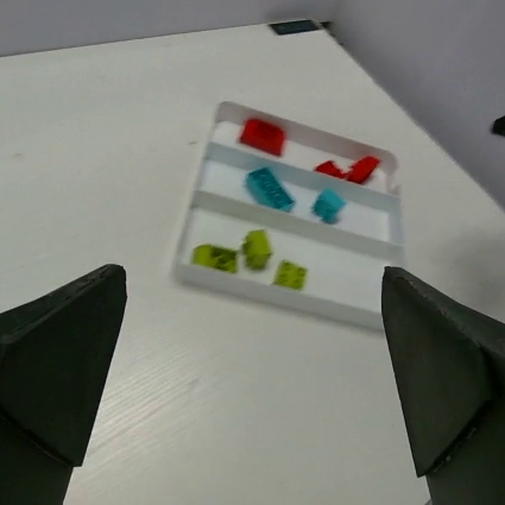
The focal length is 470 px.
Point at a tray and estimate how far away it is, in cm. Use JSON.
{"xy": [289, 296], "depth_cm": 49.1}
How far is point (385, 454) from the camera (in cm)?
44.9
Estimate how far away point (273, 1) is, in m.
0.81
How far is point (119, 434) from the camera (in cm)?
39.4
